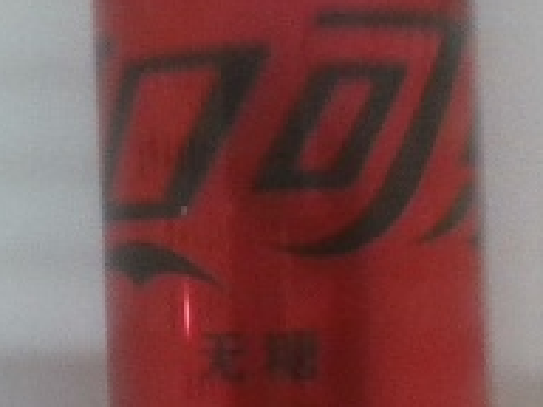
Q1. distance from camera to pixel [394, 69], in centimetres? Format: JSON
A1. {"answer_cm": 16.7}

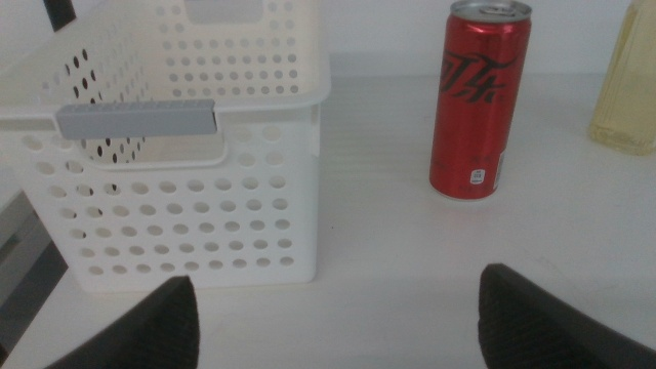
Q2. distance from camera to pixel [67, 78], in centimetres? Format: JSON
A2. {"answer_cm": 32.2}

